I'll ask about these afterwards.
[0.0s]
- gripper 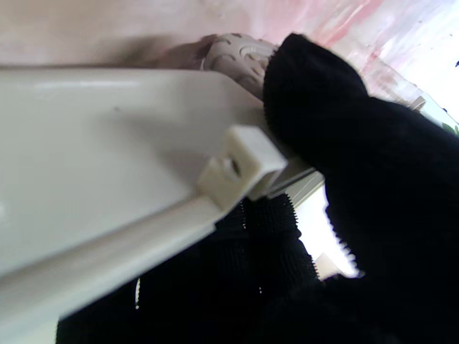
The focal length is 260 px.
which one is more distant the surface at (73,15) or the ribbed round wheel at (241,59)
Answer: the ribbed round wheel at (241,59)
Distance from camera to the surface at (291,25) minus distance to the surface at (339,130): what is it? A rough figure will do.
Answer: 7 cm
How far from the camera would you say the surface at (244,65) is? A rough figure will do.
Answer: 11 cm
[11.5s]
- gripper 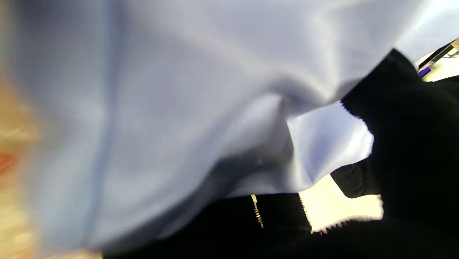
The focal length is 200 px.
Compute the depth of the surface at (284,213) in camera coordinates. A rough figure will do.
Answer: 9 cm
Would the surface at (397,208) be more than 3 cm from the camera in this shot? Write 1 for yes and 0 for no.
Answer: 1
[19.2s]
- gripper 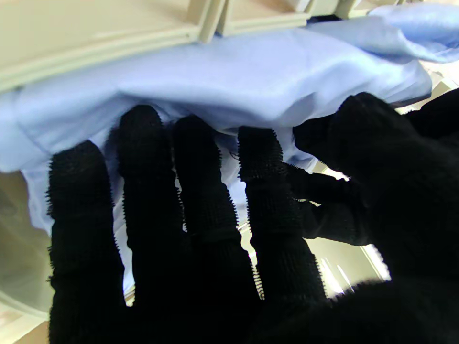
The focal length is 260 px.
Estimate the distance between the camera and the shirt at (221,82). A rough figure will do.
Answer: 8 cm
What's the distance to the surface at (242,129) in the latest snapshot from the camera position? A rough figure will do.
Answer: 11 cm
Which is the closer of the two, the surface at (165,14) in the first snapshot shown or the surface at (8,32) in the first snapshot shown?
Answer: the surface at (8,32) in the first snapshot shown
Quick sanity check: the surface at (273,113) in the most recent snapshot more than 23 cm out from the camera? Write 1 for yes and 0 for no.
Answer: 0
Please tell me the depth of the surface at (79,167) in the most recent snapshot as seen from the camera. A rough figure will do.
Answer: 8 cm
